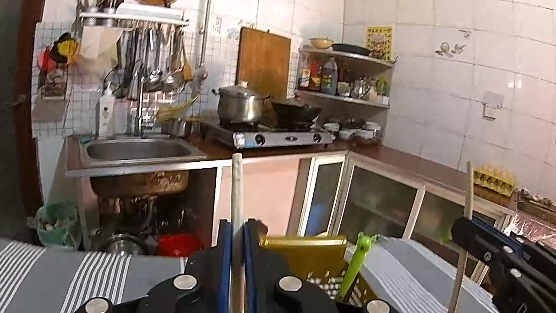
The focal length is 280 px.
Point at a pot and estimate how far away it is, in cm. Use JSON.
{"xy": [240, 106], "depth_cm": 138.1}
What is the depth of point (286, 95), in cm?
200.3
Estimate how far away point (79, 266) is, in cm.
40.3
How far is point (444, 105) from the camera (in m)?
1.549
